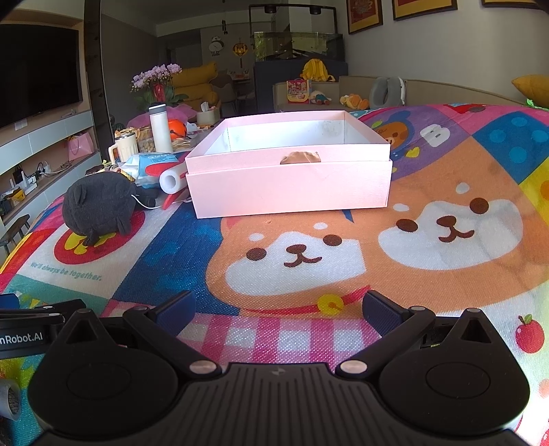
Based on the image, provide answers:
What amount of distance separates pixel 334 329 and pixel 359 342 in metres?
0.017

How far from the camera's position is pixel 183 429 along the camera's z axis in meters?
0.034

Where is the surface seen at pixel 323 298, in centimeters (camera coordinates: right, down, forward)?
(3.0, 4.3, 16.2)

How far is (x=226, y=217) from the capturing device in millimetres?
254

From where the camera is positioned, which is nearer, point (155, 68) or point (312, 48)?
point (155, 68)

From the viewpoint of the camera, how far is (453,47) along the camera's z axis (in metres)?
0.872

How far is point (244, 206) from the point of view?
0.807ft

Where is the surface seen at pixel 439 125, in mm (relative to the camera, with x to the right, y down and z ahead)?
(231, -154, 289)

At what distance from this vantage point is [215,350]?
130 millimetres

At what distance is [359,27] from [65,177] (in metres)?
3.092

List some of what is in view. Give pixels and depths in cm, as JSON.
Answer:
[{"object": "pink box", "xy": [292, 178], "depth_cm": 23.0}, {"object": "play mat", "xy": [446, 165], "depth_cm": 25.0}]

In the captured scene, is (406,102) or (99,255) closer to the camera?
(99,255)

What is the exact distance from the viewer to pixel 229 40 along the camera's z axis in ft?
14.435

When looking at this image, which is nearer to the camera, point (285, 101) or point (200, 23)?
point (285, 101)

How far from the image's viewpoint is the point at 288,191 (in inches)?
9.31

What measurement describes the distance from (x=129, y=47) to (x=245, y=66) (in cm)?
262.1

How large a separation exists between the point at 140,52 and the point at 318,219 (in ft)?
16.540

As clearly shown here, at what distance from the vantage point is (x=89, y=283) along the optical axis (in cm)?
17.7
